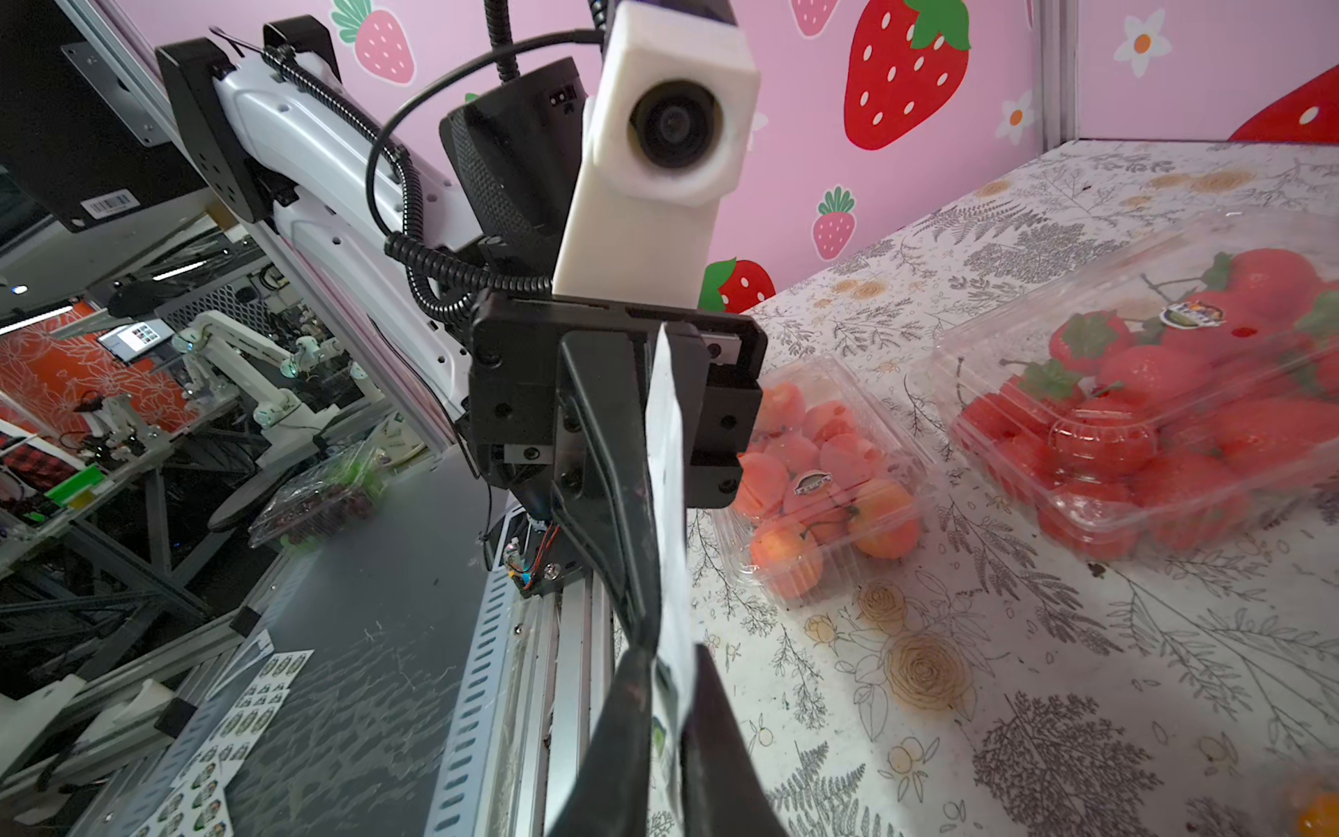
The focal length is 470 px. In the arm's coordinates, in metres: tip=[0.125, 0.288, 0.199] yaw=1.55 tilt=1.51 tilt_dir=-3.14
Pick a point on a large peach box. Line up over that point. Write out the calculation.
Large peach box: at (818, 485)
Going straight down, the gripper lands at: (664, 677)
Error right in the picture ≈ 0.052 m
Error up in the picture ≈ 0.183 m
Picture right, in the arm's axes = (cos(yaw), sin(yaw)) = (cos(1.55), sin(1.55)) = (0.021, 1.000)
Picture up, in the arm's axes = (-sin(yaw), cos(yaw)) = (-1.000, 0.021)
Move = error right × picture right + error up × picture up = 0.052 × (0.021, 1.000) + 0.183 × (-1.000, 0.021) = (-0.182, 0.056) m
New position = tip + move = (0.125, 0.288) + (-0.182, 0.056) = (-0.057, 0.344) m
Distance to move = √((-0.182)² + 0.056²) = 0.190 m
Lined up before the move (within 0.02 m)? 0.190 ≥ 0.02, so no
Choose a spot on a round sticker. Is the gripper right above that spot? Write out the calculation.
Round sticker: at (1192, 316)
Going straight down, the gripper lands at: (664, 677)
Error right in the picture ≈ 0.250 m
Error up in the picture ≈ 0.171 m
Picture right, in the arm's axes = (cos(yaw), sin(yaw)) = (cos(1.55), sin(1.55)) = (0.021, 1.000)
Picture up, in the arm's axes = (-sin(yaw), cos(yaw)) = (-1.000, 0.021)
Move = error right × picture right + error up × picture up = 0.250 × (0.021, 1.000) + 0.171 × (-1.000, 0.021) = (-0.166, 0.254) m
New position = tip + move = (0.125, 0.288) + (-0.166, 0.254) = (-0.041, 0.542) m
Distance to move = √((-0.166)² + 0.254²) = 0.303 m
Lined up (within 0.02 m)? 0.303 ≥ 0.02, so no
